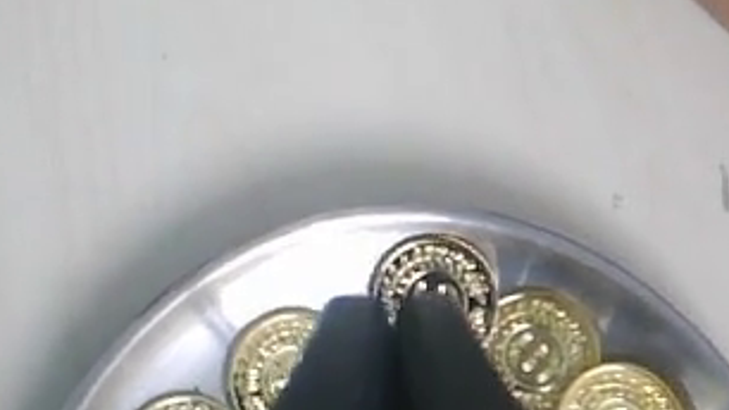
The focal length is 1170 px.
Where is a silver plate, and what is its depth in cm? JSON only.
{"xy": [318, 261], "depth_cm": 32.2}
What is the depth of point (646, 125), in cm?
35.0
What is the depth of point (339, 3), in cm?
35.7
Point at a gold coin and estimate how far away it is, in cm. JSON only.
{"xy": [270, 349], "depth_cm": 31.5}
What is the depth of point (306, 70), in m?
0.348
